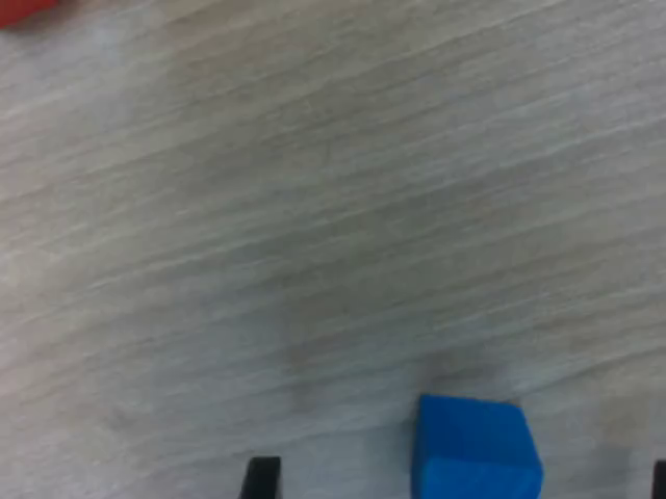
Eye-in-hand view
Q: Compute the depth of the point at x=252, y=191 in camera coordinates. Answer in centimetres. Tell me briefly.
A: Estimated at 15.0 cm.
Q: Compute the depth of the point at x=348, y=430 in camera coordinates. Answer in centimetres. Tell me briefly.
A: Estimated at 16.7 cm.
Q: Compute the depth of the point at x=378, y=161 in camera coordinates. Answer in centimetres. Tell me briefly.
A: Estimated at 14.5 cm.
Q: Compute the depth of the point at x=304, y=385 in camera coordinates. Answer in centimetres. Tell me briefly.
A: Estimated at 16.4 cm.
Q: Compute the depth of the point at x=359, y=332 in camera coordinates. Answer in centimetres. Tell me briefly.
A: Estimated at 15.8 cm.
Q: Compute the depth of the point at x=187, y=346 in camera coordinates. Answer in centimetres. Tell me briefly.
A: Estimated at 16.4 cm.
